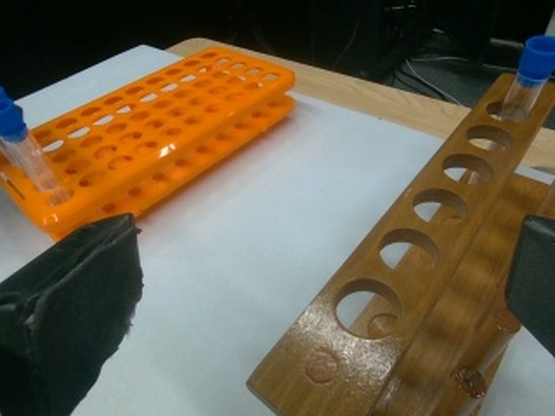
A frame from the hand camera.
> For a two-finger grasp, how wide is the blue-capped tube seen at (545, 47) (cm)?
1.4cm
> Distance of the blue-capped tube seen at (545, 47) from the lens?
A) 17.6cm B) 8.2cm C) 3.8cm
A
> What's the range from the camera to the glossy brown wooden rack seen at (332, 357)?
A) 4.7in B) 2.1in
A
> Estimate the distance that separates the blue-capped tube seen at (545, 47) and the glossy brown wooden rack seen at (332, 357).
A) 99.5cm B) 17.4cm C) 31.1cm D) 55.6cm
B
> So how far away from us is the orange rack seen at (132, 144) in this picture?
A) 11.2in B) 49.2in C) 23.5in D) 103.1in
A
